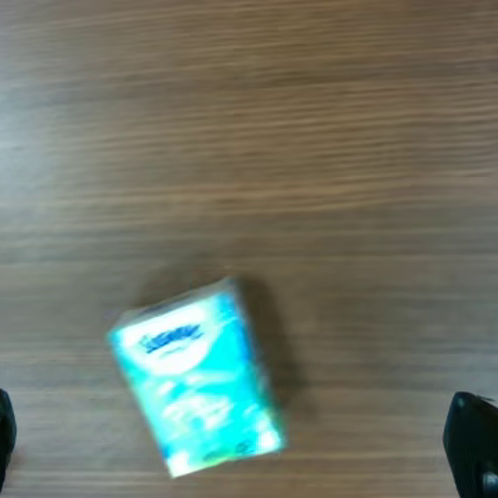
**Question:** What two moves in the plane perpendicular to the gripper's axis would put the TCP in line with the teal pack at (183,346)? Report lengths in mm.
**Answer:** You'd move 19 millimetres to the left and 39 millimetres down.

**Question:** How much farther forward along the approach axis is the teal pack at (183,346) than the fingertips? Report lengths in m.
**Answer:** Looks like 0.074 metres.

